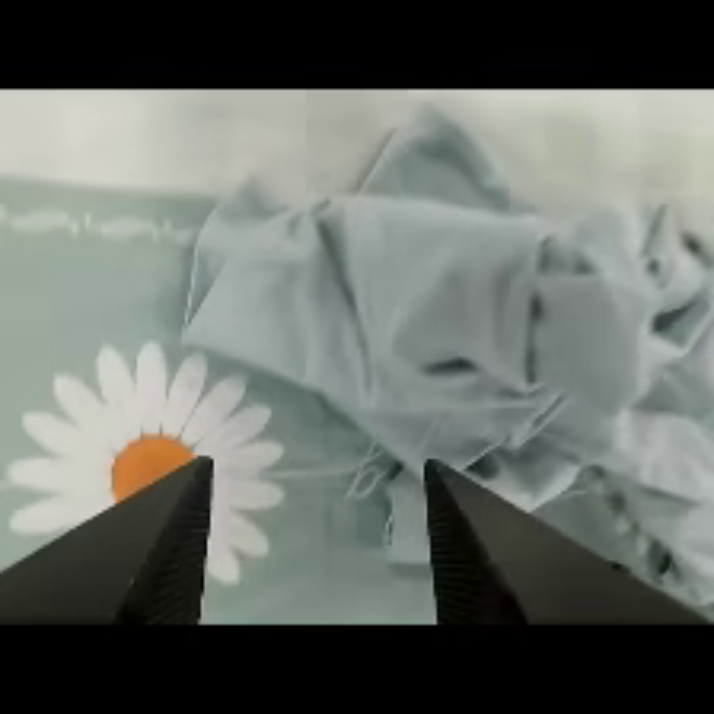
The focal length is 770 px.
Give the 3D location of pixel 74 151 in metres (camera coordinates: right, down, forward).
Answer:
(-0.114, -0.097, 0.338)

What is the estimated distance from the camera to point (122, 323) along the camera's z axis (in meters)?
0.34

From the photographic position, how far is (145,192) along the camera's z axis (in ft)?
1.15

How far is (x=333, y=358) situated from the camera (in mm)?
377

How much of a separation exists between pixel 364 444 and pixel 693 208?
11.38 inches

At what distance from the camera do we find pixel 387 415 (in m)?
0.38

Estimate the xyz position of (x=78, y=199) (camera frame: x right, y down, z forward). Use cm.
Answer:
(-11.2, -7.5, 33.6)

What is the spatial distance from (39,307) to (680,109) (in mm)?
426

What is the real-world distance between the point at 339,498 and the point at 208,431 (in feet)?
0.24

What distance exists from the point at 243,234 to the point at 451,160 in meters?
0.13

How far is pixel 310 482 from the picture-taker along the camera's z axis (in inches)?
14.33

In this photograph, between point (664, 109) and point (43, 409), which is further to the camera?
point (664, 109)

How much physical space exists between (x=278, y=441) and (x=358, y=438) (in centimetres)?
4.2

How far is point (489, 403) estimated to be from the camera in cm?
39.6

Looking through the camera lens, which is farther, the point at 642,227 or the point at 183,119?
the point at 642,227

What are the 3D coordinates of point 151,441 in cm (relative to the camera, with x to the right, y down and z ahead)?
(-7.9, 3.1, 33.4)

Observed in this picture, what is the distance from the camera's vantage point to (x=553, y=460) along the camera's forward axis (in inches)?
16.61

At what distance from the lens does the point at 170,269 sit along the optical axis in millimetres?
349

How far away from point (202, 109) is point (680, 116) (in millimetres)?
327

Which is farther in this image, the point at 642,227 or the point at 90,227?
the point at 642,227

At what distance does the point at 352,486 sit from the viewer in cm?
37.3
